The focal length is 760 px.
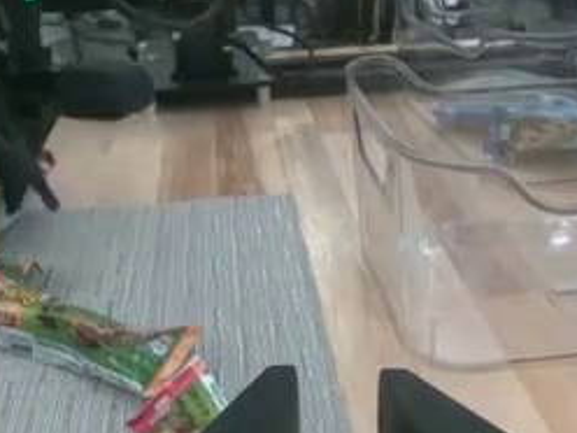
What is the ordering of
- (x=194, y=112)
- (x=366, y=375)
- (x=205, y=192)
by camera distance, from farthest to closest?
(x=194, y=112) > (x=205, y=192) > (x=366, y=375)

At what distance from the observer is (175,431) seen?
301 millimetres

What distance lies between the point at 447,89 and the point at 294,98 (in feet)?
0.604

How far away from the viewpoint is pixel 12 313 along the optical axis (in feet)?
1.218

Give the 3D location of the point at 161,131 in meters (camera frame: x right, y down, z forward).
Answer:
(-0.112, -0.074, 0.669)

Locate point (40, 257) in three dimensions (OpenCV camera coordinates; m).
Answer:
(-0.153, 0.025, 0.460)

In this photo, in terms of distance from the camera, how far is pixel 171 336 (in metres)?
0.358

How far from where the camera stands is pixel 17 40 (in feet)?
1.417

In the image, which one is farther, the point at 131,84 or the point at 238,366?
the point at 131,84

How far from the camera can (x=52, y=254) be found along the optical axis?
46.3cm

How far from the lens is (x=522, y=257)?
371 millimetres

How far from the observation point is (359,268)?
0.444 meters

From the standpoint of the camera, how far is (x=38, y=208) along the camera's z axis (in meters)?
0.525

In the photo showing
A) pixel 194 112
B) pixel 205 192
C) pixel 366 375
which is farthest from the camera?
pixel 194 112

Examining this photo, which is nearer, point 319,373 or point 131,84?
point 319,373

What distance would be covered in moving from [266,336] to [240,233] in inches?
4.62

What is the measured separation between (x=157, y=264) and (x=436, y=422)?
37.8 cm

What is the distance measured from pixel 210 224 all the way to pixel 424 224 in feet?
0.605

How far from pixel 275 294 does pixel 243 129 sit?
28.2 cm

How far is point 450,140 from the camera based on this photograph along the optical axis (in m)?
0.598

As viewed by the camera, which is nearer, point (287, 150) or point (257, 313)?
point (257, 313)

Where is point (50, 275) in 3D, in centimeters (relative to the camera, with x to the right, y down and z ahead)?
(-14.0, 3.5, 43.9)

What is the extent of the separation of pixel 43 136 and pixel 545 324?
0.312 meters
